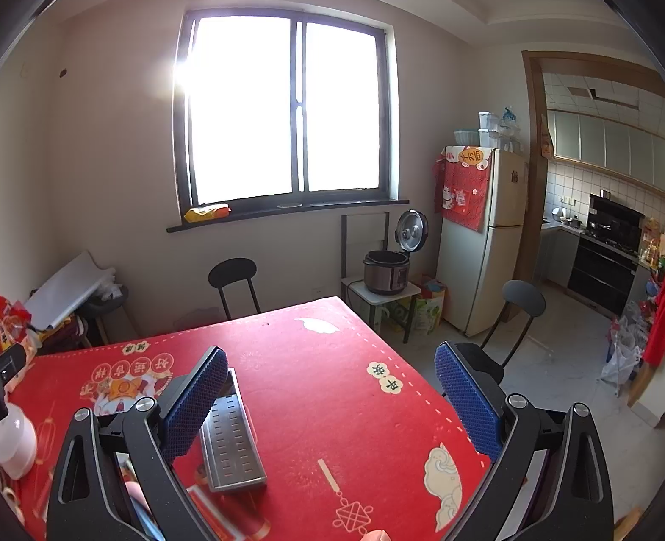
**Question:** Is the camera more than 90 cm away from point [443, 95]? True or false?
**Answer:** true

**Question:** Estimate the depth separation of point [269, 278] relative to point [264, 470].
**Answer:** 122.0 cm

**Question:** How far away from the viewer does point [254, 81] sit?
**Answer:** 121.9 cm

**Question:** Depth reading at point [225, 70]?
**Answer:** 110.9 cm

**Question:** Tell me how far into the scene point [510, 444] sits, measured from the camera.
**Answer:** 4.8 cm

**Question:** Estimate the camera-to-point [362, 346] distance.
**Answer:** 66.9 cm

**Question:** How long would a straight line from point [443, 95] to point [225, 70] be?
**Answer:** 162.3 cm

